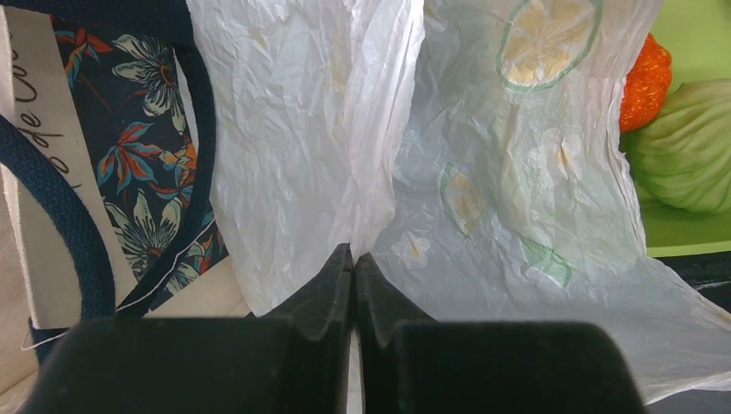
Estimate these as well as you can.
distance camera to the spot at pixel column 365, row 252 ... 0.135 m
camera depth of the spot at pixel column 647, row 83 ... 0.258 m
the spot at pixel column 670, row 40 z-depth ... 0.299 m
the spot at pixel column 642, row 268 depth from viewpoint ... 0.247 m
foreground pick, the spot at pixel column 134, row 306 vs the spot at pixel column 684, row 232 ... the spot at pixel column 134, row 306
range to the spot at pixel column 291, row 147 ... 0.258 m
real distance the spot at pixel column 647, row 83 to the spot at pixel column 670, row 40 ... 0.082 m
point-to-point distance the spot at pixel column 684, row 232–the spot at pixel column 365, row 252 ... 0.288 m
